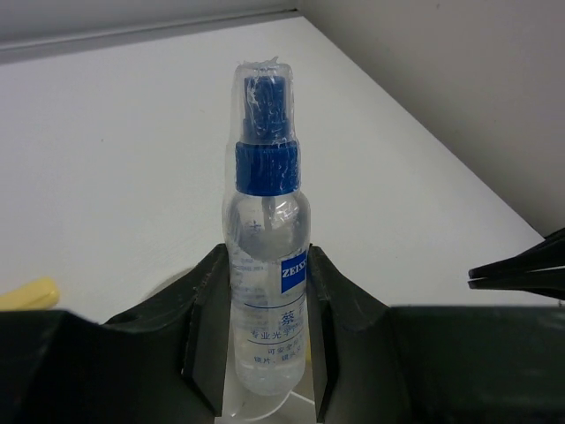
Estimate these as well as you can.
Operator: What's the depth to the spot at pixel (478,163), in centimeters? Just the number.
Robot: 70.8
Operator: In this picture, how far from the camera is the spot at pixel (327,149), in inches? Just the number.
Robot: 20.2
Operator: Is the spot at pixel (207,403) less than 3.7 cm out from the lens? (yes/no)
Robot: No.
